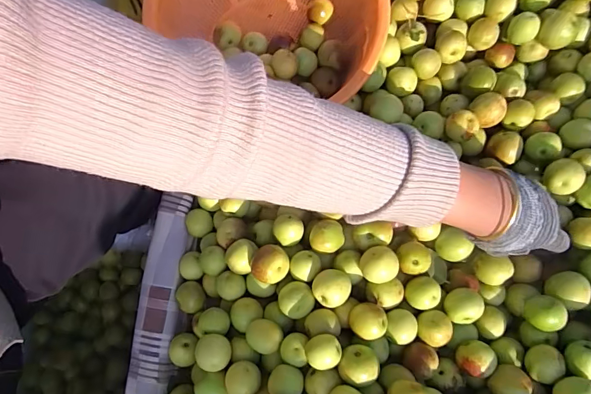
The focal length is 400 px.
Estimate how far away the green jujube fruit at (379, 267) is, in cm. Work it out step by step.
Edges: (359, 264), (399, 264)
Actual size ≈ 3.7 cm
Size in pixels = 399 - 359 = 40 px
Distance = focal length · actual size / size in pixels = 400 · 3.7 / 40 = 37.0 cm
